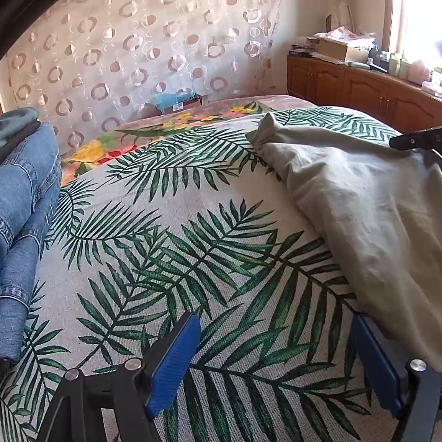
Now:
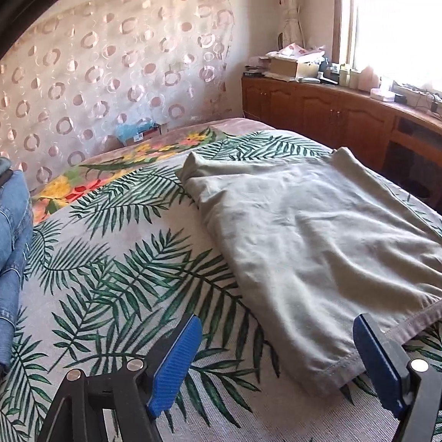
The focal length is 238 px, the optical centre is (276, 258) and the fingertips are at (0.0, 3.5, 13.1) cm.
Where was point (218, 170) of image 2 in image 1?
[301, 138]
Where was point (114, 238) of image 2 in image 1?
[167, 204]
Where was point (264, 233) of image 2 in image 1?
[373, 220]
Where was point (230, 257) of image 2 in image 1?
[345, 245]
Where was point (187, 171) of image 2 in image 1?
[262, 134]
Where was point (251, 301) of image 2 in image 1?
[372, 305]
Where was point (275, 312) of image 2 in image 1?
[404, 321]
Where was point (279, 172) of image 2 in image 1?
[365, 152]
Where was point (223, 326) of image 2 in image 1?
[327, 334]
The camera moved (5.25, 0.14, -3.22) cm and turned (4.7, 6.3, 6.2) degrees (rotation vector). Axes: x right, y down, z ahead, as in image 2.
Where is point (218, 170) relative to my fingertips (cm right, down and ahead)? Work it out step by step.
Same point in image 1: (301, 138)
Lens distortion: too large to triangulate
Depth by eye ≈ 24.1 cm
Right of the camera ≈ -6.4 cm
Down from the camera ≈ -9.5 cm
Offset = (right, down, depth) - fingertips = (-6.4, -9.5, 24.1) - (0.0, 3.5, 13.1) = (-6.4, -13.0, 11.0) cm
Would the fingertips close on that exact spot? no
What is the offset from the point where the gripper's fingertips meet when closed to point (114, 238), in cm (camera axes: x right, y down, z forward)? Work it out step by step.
Same point in image 1: (167, 204)
Lens distortion: too large to triangulate
Depth by eye ≈ 19.5 cm
Right of the camera ≈ -16.0 cm
Down from the camera ≈ -2.0 cm
Offset = (right, down, depth) - fingertips = (-16.0, -2.0, 19.5) - (0.0, 3.5, 13.1) = (-16.0, -5.5, 6.4) cm
Would the fingertips close on that exact spot? no
